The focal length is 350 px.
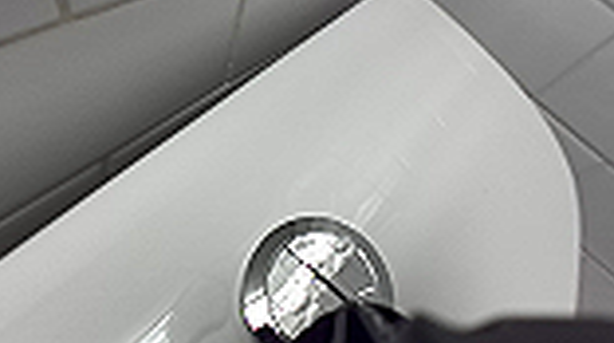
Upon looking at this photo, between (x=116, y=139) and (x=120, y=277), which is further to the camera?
(x=116, y=139)

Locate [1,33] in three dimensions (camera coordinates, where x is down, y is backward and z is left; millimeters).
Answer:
(-44, -111, 98)

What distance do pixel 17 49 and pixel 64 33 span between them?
0.017m

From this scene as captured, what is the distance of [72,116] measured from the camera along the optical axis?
16.2 cm

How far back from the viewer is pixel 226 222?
18.6cm

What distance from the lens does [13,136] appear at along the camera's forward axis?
0.143 meters

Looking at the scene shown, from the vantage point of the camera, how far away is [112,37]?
14.8cm

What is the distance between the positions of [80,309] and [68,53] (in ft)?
0.347

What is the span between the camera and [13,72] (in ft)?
0.407

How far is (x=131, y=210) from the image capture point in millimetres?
169

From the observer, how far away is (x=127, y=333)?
0.153 m

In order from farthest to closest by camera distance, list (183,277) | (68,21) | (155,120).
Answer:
(155,120) → (183,277) → (68,21)

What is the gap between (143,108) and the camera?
202 mm

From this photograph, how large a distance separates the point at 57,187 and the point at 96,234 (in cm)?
5.4

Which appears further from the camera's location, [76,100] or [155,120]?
[155,120]

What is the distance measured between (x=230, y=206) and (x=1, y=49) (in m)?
0.113

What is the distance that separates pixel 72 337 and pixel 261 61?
0.714 feet

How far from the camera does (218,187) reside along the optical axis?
19.2 centimetres

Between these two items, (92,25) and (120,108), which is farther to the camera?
(120,108)

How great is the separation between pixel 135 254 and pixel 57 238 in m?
0.034

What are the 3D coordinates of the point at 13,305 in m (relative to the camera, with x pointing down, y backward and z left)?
(0.054, -0.138, 0.119)

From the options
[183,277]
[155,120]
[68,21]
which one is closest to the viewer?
[68,21]

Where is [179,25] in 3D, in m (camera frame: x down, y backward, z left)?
(-0.073, -0.176, 0.064)
